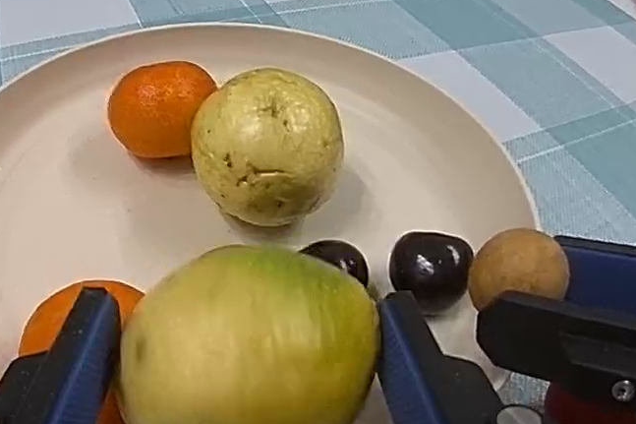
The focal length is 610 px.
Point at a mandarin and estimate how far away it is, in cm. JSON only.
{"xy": [157, 108], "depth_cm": 20.0}
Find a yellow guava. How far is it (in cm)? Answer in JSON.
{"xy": [266, 148], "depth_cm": 17.0}
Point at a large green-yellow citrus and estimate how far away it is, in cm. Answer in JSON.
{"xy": [248, 366], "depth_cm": 9.4}
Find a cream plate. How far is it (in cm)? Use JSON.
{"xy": [27, 199], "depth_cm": 20.2}
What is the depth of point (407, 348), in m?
0.099
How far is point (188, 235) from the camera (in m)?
0.196
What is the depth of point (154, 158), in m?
0.214
